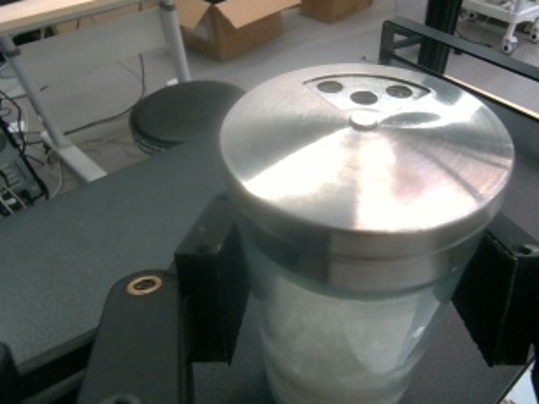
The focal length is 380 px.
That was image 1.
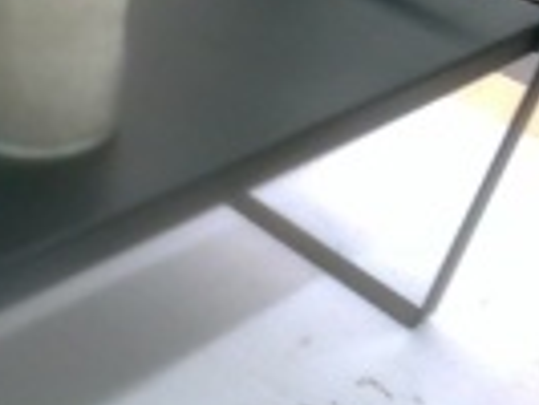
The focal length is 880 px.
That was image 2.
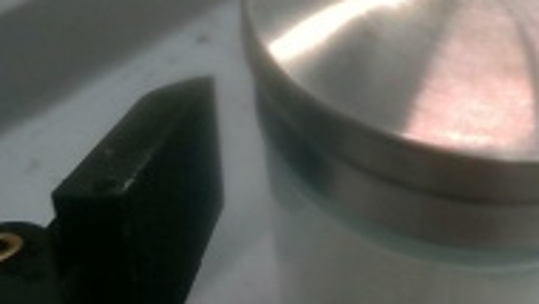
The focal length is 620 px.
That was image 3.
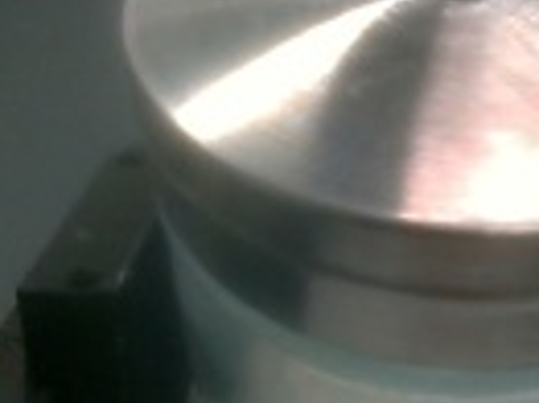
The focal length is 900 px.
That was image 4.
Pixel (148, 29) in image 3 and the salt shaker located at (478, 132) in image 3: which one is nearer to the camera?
salt shaker located at (478, 132) in image 3

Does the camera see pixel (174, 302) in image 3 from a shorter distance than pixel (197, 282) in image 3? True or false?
True

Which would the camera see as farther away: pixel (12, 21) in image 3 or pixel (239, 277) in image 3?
pixel (12, 21) in image 3

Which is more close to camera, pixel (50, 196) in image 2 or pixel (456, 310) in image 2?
pixel (50, 196) in image 2

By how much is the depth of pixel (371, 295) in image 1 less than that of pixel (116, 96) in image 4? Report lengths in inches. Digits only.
7.4

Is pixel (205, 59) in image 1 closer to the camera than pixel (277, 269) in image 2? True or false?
False

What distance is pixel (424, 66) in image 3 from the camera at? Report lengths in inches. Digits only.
2.0

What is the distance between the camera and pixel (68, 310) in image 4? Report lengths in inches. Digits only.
2.8

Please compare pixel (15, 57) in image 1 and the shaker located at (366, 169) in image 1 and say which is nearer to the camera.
shaker located at (366, 169) in image 1

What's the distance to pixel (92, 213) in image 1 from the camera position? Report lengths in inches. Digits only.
7.7

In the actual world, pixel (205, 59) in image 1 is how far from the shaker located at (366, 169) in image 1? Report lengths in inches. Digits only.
91.8

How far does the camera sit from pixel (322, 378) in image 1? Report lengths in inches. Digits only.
2.9

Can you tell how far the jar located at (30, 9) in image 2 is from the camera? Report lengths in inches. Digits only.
6.7

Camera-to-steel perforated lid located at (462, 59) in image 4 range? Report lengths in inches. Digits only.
2.0

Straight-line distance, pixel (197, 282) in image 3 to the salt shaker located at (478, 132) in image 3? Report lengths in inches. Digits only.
4.5

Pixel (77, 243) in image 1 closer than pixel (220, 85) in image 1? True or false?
True

